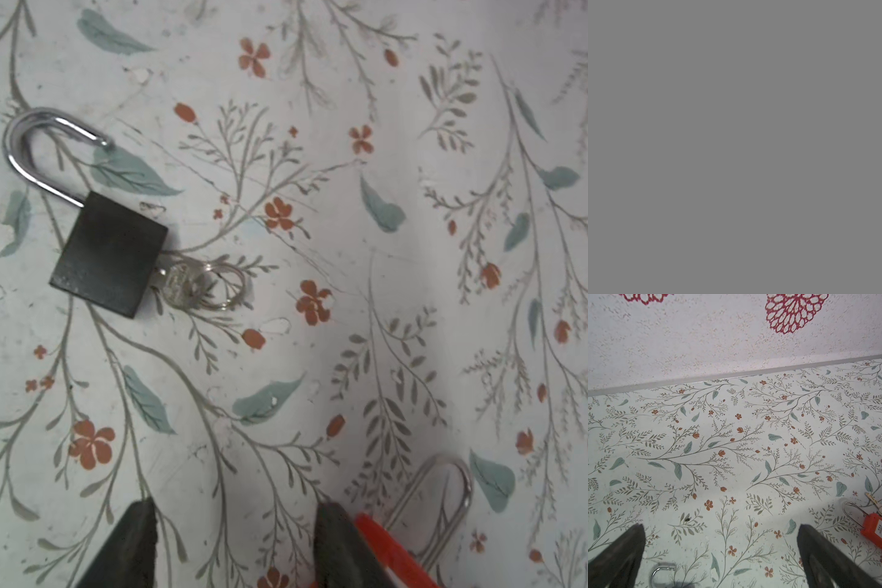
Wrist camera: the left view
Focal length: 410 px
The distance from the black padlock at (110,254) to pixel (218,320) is 46mm.
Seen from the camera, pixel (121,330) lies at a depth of 137mm.
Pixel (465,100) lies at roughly 205mm from the camera.
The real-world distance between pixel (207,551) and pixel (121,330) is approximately 83mm.
